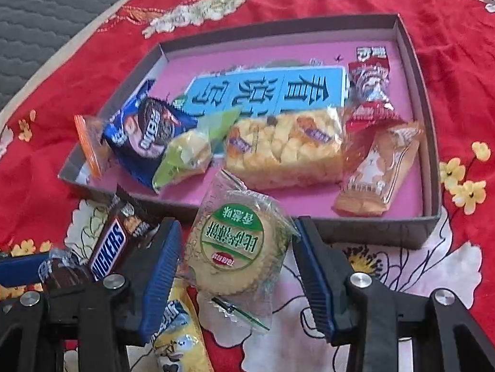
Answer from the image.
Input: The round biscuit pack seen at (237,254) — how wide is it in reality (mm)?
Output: 39 mm
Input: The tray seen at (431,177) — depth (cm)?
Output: 14.4 cm
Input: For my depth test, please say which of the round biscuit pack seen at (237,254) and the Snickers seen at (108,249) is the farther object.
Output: the Snickers
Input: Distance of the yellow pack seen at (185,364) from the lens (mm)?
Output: 119 mm
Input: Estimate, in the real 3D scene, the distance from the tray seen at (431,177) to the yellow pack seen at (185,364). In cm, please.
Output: 16.9 cm
